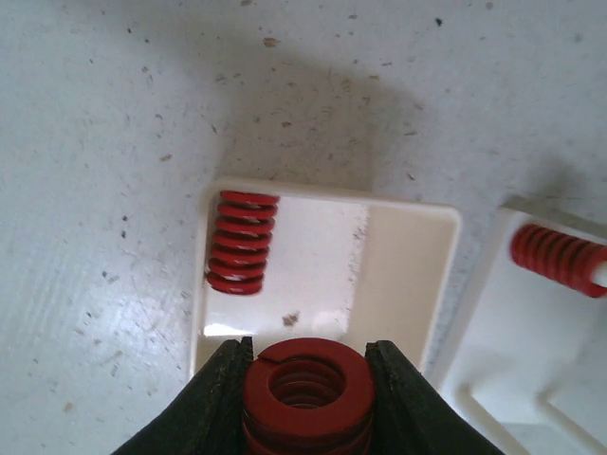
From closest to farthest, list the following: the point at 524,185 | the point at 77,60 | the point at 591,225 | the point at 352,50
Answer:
1. the point at 77,60
2. the point at 352,50
3. the point at 524,185
4. the point at 591,225

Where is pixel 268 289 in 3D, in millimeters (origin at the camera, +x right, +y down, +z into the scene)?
(-24, 35, 223)

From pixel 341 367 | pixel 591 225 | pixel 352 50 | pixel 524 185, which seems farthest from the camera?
pixel 591 225

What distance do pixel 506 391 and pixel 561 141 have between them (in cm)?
19.0

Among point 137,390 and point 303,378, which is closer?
point 303,378

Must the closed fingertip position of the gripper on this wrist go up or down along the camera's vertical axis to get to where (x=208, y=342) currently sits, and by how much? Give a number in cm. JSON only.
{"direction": "down", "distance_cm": 3.3}

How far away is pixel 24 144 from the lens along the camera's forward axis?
16.8 cm

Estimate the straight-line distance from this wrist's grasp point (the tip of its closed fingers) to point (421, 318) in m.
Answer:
0.101

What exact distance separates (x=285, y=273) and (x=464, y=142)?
0.455 feet

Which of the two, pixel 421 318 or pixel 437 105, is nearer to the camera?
pixel 421 318

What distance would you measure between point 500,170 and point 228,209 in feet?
0.595

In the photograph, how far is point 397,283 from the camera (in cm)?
20.1

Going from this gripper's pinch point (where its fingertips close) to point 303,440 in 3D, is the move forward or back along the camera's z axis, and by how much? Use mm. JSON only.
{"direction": "back", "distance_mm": 25}

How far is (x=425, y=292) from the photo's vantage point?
0.181 metres

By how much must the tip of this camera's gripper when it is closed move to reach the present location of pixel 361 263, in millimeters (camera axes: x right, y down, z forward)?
(32, -14, 140)

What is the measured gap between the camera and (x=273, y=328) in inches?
9.10

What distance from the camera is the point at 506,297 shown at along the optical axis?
0.258 m

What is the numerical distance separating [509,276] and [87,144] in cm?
26.7

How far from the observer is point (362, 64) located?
20.1 cm

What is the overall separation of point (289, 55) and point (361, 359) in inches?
6.31

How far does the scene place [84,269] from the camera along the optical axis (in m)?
0.190

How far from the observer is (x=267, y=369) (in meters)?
0.085

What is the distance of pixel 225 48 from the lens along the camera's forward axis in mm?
180

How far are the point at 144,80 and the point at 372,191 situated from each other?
135 millimetres

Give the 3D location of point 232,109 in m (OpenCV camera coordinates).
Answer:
(-0.039, -0.063, 0.189)

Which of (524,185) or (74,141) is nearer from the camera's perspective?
(74,141)

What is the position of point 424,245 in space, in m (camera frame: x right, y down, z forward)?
(0.058, 0.007, 0.185)
